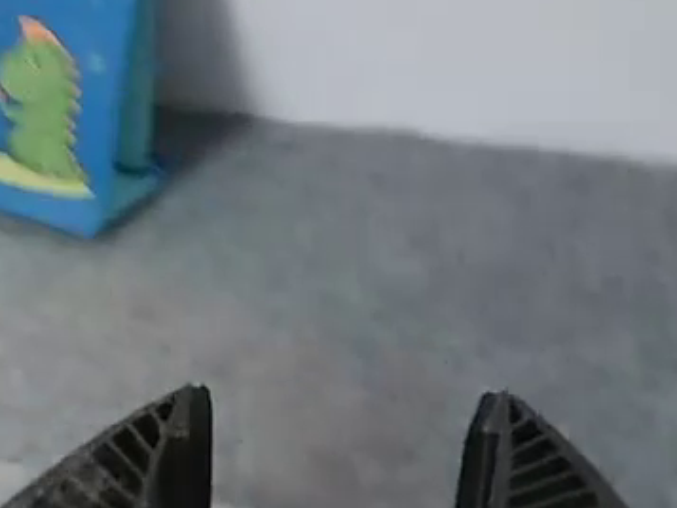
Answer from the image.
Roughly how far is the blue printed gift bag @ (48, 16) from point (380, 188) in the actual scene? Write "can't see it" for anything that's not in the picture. about 234 mm
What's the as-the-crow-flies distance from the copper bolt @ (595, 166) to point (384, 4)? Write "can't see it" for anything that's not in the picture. can't see it
